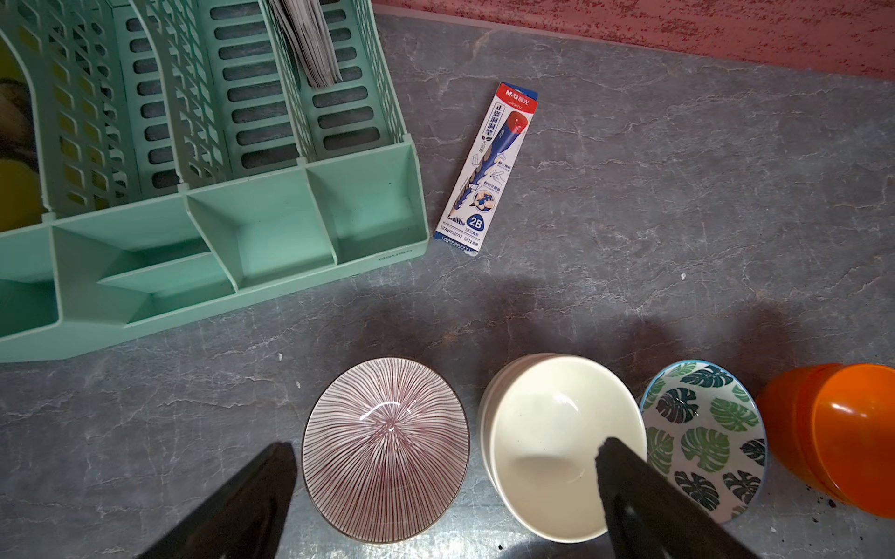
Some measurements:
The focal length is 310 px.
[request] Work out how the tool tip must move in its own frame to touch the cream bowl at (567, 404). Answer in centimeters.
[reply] right 10.3 centimeters / down 12.1 centimeters / forward 12.8 centimeters
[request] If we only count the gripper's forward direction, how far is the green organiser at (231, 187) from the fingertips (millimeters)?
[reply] 163 millimeters
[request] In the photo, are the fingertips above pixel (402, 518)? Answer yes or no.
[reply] yes
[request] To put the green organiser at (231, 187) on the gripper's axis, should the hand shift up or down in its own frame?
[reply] up
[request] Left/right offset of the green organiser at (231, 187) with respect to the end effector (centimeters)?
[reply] left 15.1 centimeters
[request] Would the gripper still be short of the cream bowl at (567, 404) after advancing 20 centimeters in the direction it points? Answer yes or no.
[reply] no
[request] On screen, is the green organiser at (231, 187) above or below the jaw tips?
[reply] above
